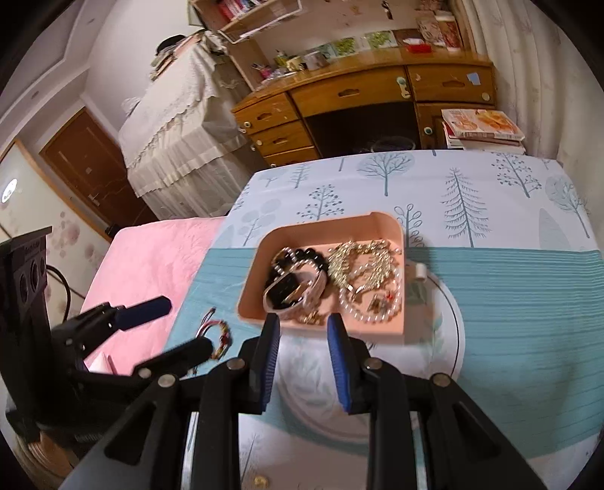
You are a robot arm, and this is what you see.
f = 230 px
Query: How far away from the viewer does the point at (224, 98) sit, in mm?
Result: 972 mm
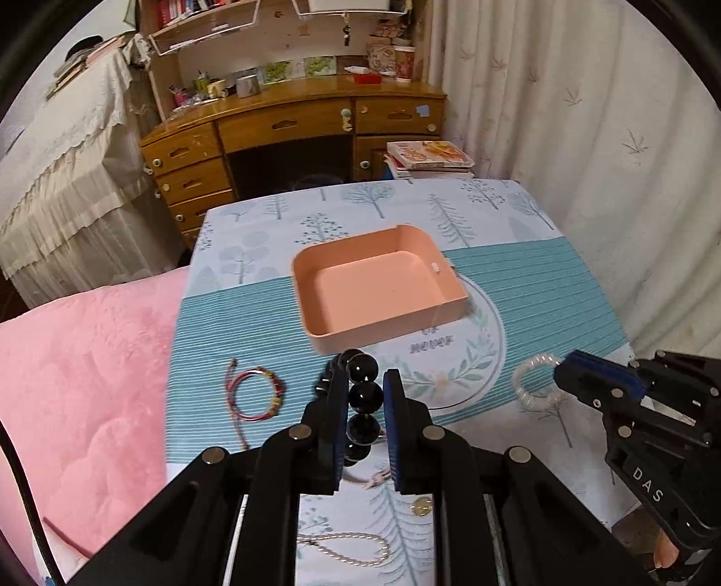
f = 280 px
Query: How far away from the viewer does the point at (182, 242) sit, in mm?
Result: 1213 mm
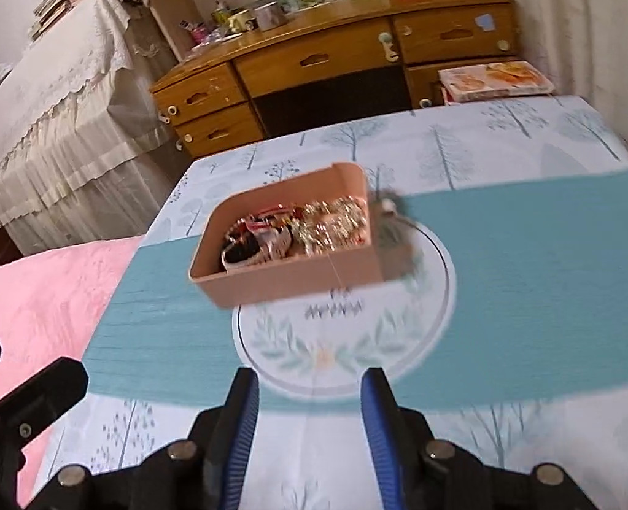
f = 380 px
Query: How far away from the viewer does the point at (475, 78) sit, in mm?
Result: 744 mm
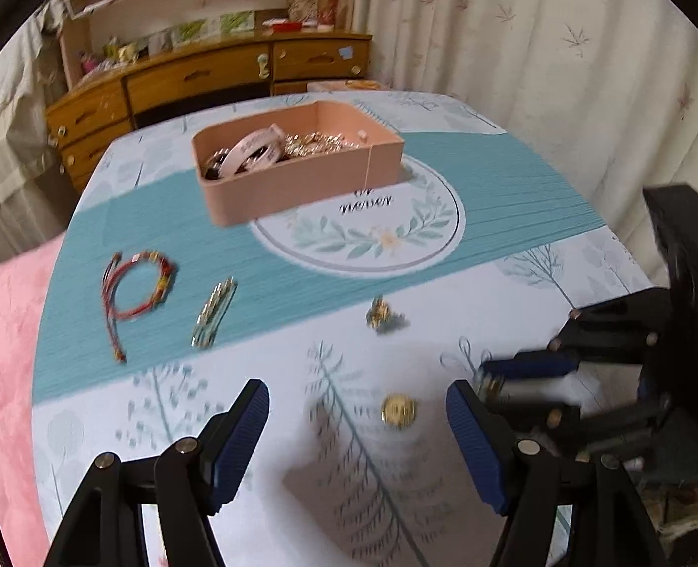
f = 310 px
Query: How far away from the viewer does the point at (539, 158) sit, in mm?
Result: 397 mm
